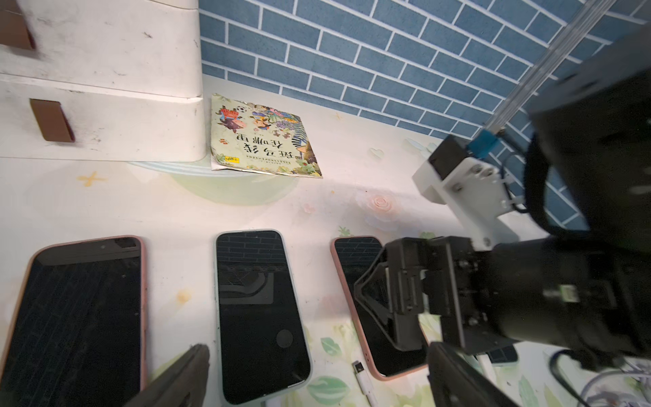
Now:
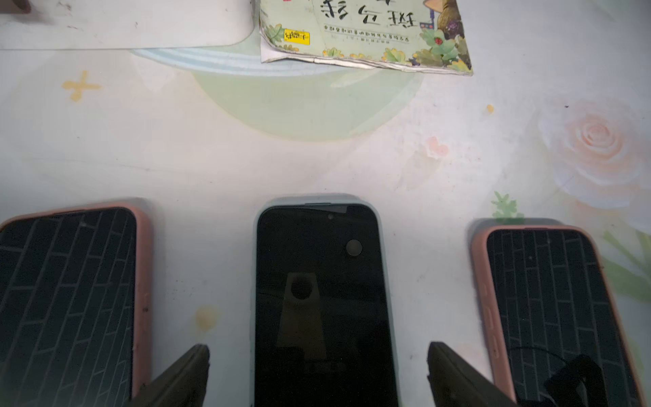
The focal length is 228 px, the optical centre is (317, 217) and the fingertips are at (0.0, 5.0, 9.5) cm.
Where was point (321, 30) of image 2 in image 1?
[244, 157]
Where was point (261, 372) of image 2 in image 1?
[222, 314]
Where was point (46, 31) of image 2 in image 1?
[74, 150]
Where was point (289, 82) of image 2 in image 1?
[228, 180]
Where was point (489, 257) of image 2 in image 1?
[337, 250]
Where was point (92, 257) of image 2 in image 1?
[110, 262]
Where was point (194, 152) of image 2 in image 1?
[172, 212]
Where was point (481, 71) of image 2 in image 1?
[327, 176]
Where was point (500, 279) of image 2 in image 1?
[343, 258]
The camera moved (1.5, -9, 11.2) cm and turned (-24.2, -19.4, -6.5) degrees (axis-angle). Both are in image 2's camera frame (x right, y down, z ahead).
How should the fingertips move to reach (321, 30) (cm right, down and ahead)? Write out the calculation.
Match in image 1: (244, 157)
Lens distortion: small, but non-square pixels can throw off triangulation
Estimated depth ~ 17.1 cm
Right of the camera ~ 0.3 cm
Down from the camera ~ -13.2 cm
Offset = (right, down, depth) - fingertips = (0.3, -13.2, 17.1) - (0.0, 5.0, 9.5) = (0.3, -18.2, 7.6) cm
Between the fingers? no
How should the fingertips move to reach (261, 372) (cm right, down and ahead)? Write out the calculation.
Match in image 1: (222, 314)
Lens distortion: small
Corrected for the turn = (222, 314) rotated by (24.2, 19.4, 6.5) degrees = (305, 203)
Parallax in y = 203 - 372 = -169 px
Pixels from centre = 203 - 217 = -14 px
Depth = (focal length * move down - pixels from centre * move ahead) / parallax = (228 * (-9) - (-14) * 11.2) / (-169) = (-2052 - (-156.8)) / (-169) = -1895.2 / (-169) = 11.2 cm
Right of the camera ~ -2.7 cm
Down from the camera ~ 7.1 cm
Offset = (right, down, depth) - fingertips = (-2.7, 7.1, 11.2) - (0.0, 5.0, 9.5) = (-2.7, 2.1, 1.7) cm
Between the fingers? no
